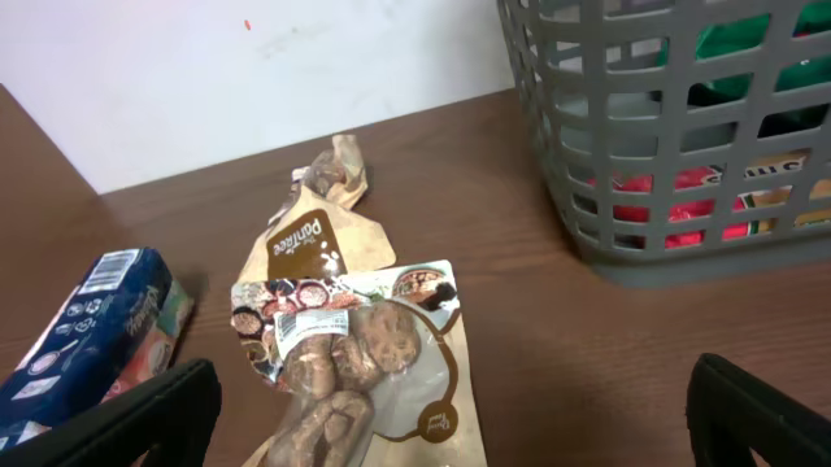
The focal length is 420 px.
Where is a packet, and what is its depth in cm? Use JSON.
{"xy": [361, 331], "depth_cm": 26.4}
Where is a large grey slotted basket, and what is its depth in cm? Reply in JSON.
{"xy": [613, 129], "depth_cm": 19.6}
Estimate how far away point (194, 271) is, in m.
0.442
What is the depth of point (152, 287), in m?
0.338
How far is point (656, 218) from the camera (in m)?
0.234
